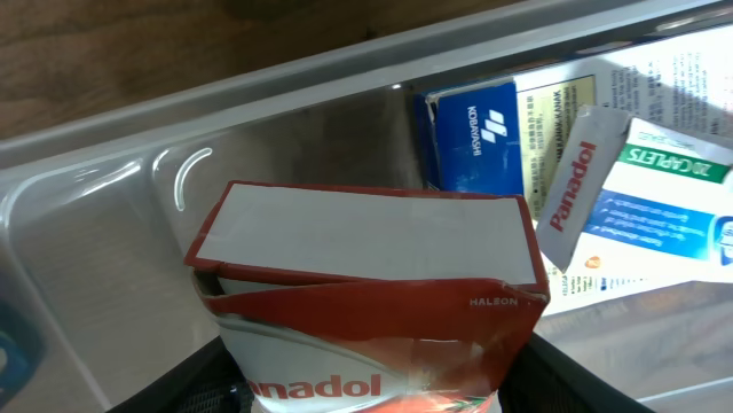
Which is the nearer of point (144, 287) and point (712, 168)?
point (712, 168)

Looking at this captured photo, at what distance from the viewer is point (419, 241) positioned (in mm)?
71

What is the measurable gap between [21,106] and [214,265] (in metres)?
0.145

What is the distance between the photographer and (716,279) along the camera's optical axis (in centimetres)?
11.7

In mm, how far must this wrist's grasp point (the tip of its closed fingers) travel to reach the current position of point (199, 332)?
124

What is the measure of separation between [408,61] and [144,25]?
0.101m

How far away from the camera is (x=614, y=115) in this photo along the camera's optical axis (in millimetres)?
107

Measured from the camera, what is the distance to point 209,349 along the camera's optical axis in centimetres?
7.5

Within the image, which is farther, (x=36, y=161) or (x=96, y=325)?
(x=96, y=325)

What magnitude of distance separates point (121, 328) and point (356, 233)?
0.553ft

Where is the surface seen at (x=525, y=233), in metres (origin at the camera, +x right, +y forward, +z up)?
(0.031, 0.074, -0.005)

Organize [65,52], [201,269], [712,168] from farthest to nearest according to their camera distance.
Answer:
1. [65,52]
2. [712,168]
3. [201,269]

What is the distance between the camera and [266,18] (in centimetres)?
14.0

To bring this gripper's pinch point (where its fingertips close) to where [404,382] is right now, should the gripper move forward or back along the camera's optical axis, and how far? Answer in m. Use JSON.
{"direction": "back", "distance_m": 0.017}

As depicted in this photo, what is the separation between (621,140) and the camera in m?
0.104

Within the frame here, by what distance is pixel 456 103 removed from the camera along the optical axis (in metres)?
0.126

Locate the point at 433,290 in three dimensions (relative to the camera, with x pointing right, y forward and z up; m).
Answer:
(0.011, 0.064, -0.014)

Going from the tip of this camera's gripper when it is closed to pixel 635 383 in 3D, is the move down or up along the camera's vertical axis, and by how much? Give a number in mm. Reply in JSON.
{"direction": "down", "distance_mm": 54}

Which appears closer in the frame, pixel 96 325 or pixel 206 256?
pixel 206 256

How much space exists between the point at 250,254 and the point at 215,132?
10.3cm

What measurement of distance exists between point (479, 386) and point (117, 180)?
0.159 m

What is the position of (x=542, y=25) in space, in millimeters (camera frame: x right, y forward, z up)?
(68, 146, 72)

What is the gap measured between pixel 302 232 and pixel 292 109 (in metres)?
0.093

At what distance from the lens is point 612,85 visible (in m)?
0.127

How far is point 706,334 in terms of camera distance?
0.568 ft

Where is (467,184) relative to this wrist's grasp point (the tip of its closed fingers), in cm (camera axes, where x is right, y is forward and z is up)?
(3.7, 4.0, 4.2)

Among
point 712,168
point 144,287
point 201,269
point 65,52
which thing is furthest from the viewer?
point 144,287
